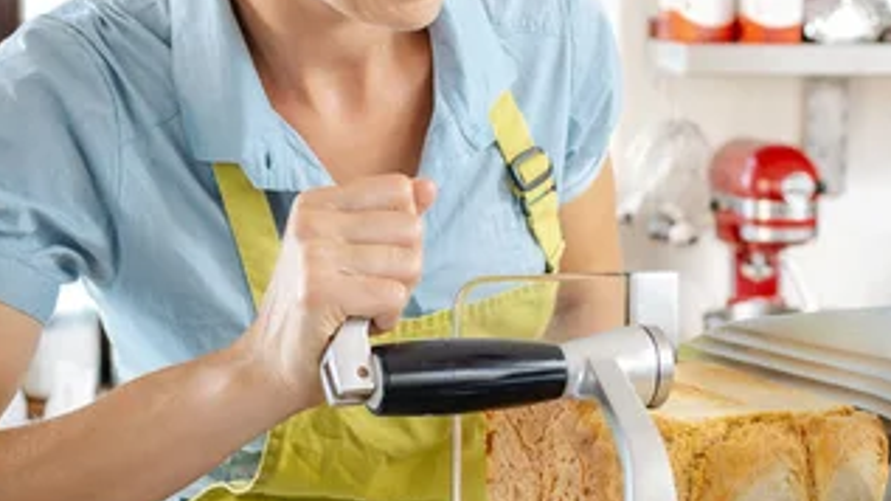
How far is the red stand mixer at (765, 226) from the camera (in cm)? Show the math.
Edge pixels: (766, 140), (766, 314)
True span ≈ 23.9 cm
Span in pixels = 314 − 140 = 174 px
Focal length ≈ 1740 px
Depth = focal length × true span / span in pixels = 1740 × 23.9 / 174 = 239.0 cm
